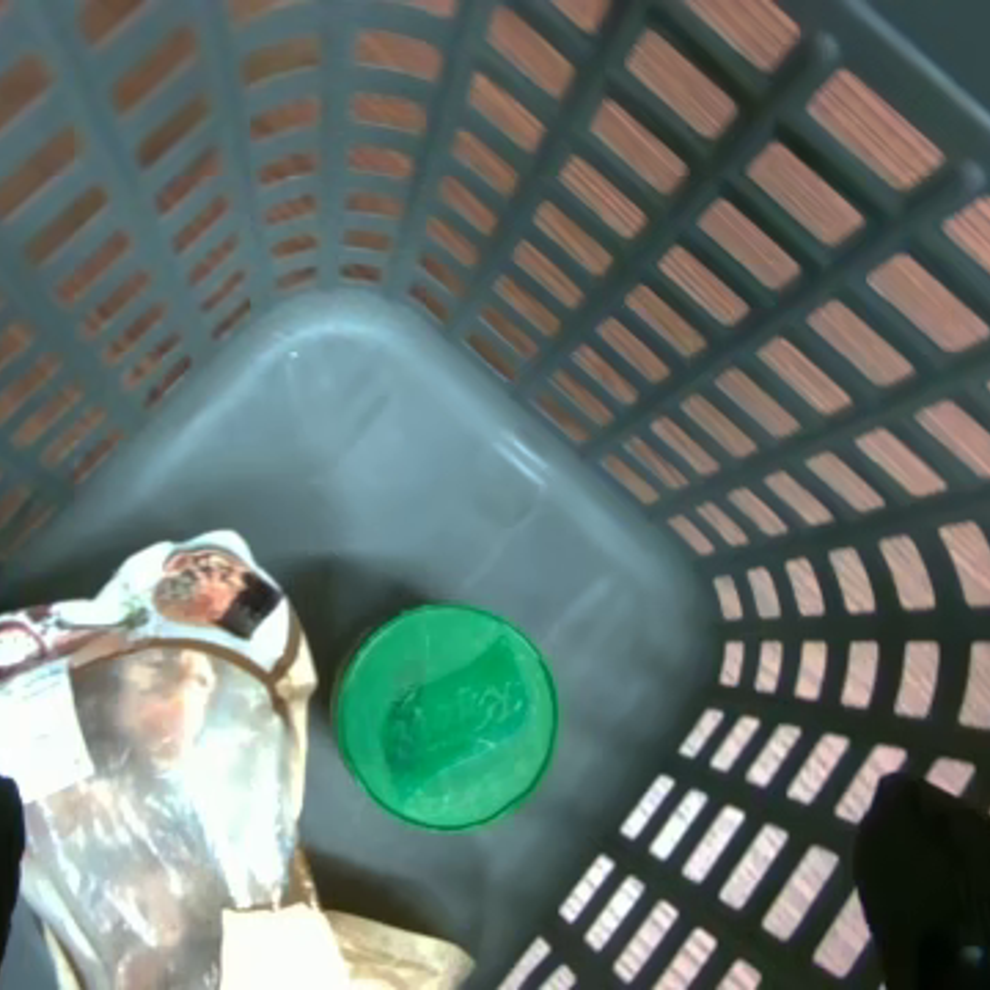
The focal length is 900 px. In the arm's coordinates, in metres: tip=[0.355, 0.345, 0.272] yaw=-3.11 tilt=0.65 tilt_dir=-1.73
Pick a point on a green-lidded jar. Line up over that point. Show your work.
Green-lidded jar: at (446, 713)
Spot straight below the gripper: (343, 716)
Gap right in the image ~ 0.030 m
Gap up in the image ~ 0.001 m
Image right, in the arm's axes = (cos(yaw), sin(yaw)) = (cos(-3.11), sin(-3.11)) = (-1.000, -0.032)
Image up, in the arm's axes = (-sin(yaw), cos(yaw)) = (0.032, -1.000)
Move = gap right * image right + gap up * image up = 0.030 * (-1.000, -0.032) + 0.001 * (0.032, -1.000) = (-0.030, -0.002) m
New position = tip + move = (0.355, 0.345) + (-0.030, -0.002) = (0.325, 0.343) m
Distance to move = sqrt((-0.030)**2 + (-0.002)**2) = 0.030 m
Lined up to begin with (within 0.02 m)? 0.030 >= 0.02, so no
